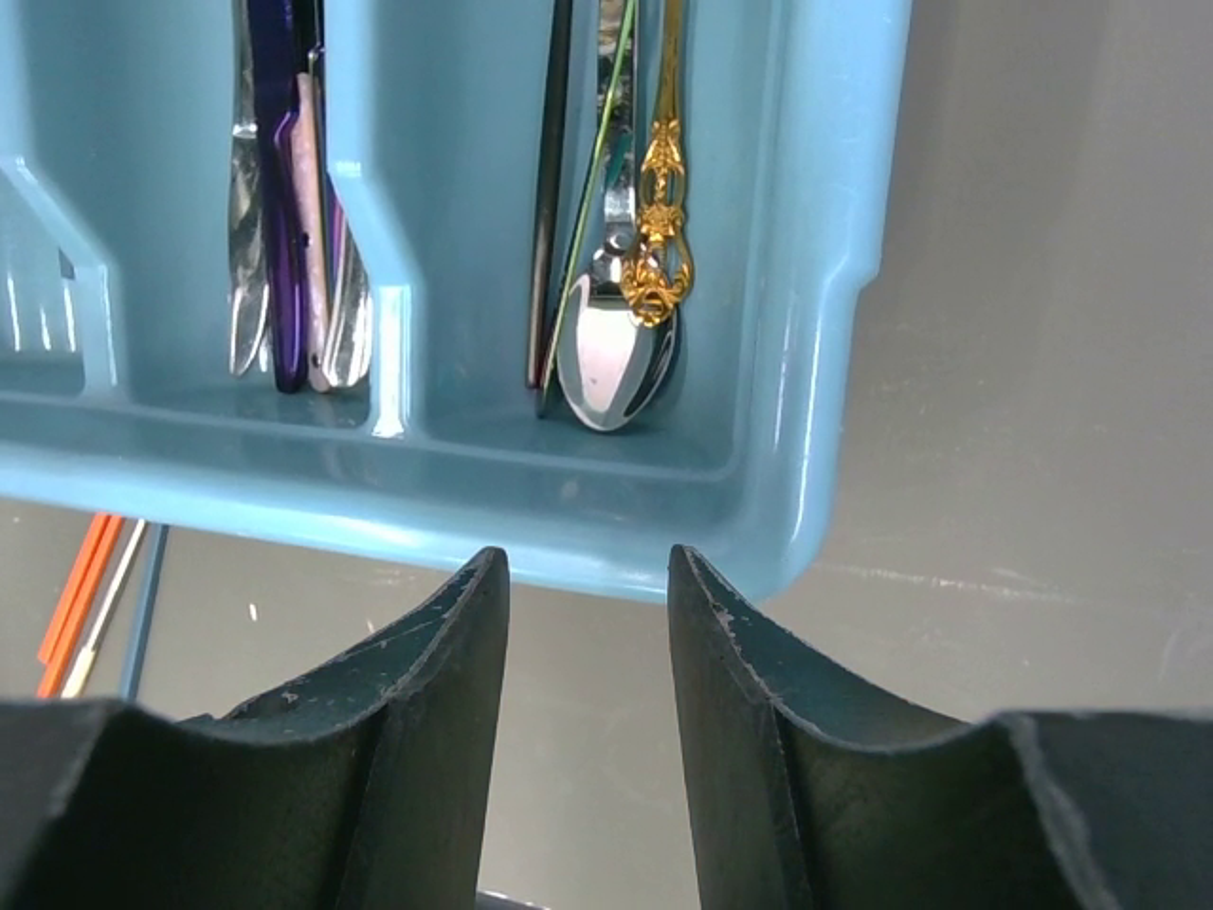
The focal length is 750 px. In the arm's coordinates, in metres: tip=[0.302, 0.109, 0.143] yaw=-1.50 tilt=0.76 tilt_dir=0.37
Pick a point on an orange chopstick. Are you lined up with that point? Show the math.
Orange chopstick: at (78, 615)
Spot straight below the gripper: (644, 506)
Offset right in the image ≈ -0.301 m
Offset up in the image ≈ -0.090 m
Image right, in the arm's axes = (cos(yaw), sin(yaw)) = (cos(-1.50), sin(-1.50)) = (0.071, -0.997)
Image up, in the arm's axes = (-sin(yaw), cos(yaw)) = (0.997, 0.071)
Move = offset right × image right + offset up × image up = -0.301 × (0.071, -0.997) + (-0.090) × (0.997, 0.071) = (-0.111, 0.294) m
Target = tip + move = (0.302, 0.109) + (-0.111, 0.294) = (0.191, 0.403) m
Length of the move = √((-0.111)² + 0.294²) = 0.314 m
Lined up (within 0.02 m)? 0.314 ≥ 0.02, so no
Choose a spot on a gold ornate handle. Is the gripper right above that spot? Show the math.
Gold ornate handle: at (658, 266)
Spot straight below the gripper: (644, 506)
Offset right in the image ≈ -0.009 m
Offset up in the image ≈ 0.070 m
Image right, in the arm's axes = (cos(yaw), sin(yaw)) = (cos(-1.50), sin(-1.50)) = (0.071, -0.997)
Image up, in the arm's axes = (-sin(yaw), cos(yaw)) = (0.997, 0.071)
Move = offset right × image right + offset up × image up = -0.009 × (0.071, -0.997) + 0.070 × (0.997, 0.071) = (0.069, 0.014) m
Target = tip + move = (0.302, 0.109) + (0.069, 0.014) = (0.371, 0.123) m
Length of the move = √(0.069² + 0.014²) = 0.070 m
Lined up (within 0.02 m)? 0.070 ≥ 0.02, so no
